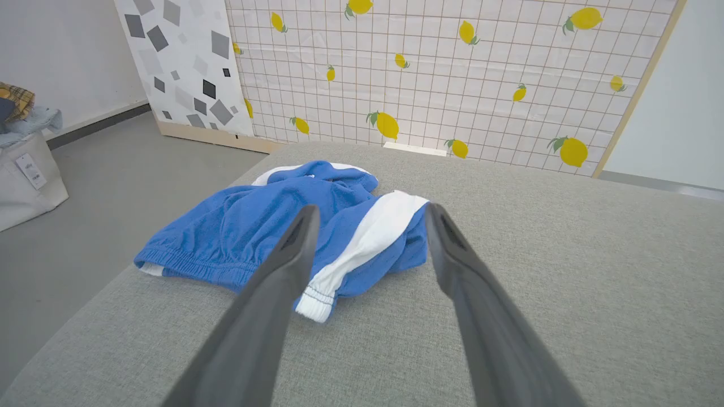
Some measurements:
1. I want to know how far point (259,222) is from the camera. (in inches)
Looks like 9.3 inches.
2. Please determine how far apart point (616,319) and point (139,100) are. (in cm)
~214.5 centimetres
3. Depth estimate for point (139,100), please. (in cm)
Roughly 159.3 centimetres from the viewpoint.
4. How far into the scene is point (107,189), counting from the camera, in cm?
About 103.8 centimetres.
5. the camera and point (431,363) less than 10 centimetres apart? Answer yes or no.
No
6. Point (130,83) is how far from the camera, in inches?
About 60.4 inches.
